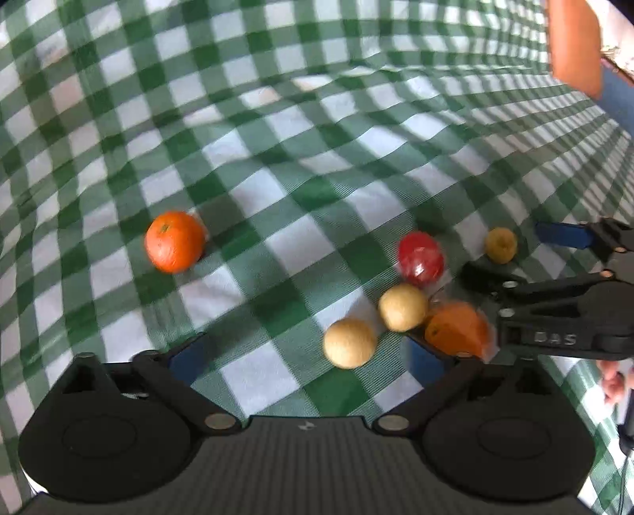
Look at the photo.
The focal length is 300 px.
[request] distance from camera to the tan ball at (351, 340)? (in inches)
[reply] 5.4 in
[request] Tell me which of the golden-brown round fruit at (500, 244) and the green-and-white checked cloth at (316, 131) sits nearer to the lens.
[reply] the golden-brown round fruit
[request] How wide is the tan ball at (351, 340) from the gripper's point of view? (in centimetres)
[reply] 2.6 cm
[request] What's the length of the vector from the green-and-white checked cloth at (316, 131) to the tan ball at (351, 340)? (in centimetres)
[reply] 17.6 cm
